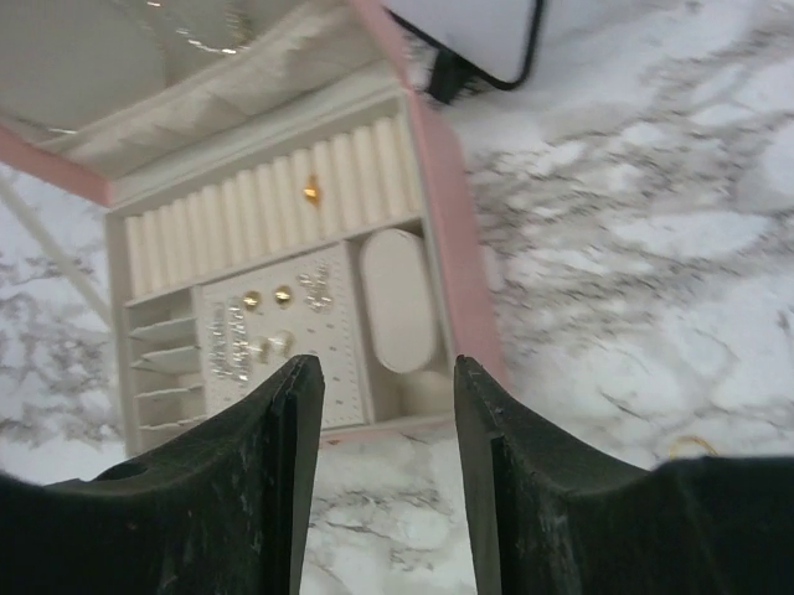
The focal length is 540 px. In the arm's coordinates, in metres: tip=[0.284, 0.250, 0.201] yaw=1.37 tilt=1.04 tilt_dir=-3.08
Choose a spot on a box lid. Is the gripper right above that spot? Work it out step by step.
Box lid: pixel (86, 86)
Where the gripper would land: (529, 364)
Gap right in the image ~ -0.194 m
Gap up in the image ~ 0.147 m
Image right, in the arm's axes = (cos(yaw), sin(yaw)) = (cos(1.37), sin(1.37)) = (0.199, 0.980)
Image up, in the arm's axes = (-sin(yaw), cos(yaw)) = (-0.980, 0.199)
Move = gap right * image right + gap up * image up = -0.194 * (0.199, 0.980) + 0.147 * (-0.980, 0.199) = (-0.183, -0.161) m
Goal = tip + move = (0.284, 0.250) + (-0.183, -0.161) = (0.101, 0.089) m
Distance to move = sqrt((-0.183)**2 + (-0.161)**2) = 0.244 m
Lined up (within 0.02 m)? 0.244 >= 0.02, so no
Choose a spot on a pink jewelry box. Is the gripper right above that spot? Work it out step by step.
Pink jewelry box: pixel (195, 139)
Where the gripper would land: (529, 364)
Gap right in the image ~ -0.167 m
Gap up in the image ~ 0.131 m
Image right, in the arm's axes = (cos(yaw), sin(yaw)) = (cos(1.37), sin(1.37)) = (0.199, 0.980)
Image up, in the arm's axes = (-sin(yaw), cos(yaw)) = (-0.980, 0.199)
Move = gap right * image right + gap up * image up = -0.167 * (0.199, 0.980) + 0.131 * (-0.980, 0.199) = (-0.162, -0.138) m
Goal = tip + move = (0.284, 0.250) + (-0.162, -0.138) = (0.122, 0.112) m
Distance to move = sqrt((-0.162)**2 + (-0.138)**2) = 0.213 m
Lined up (within 0.02 m)? 0.213 >= 0.02, so no
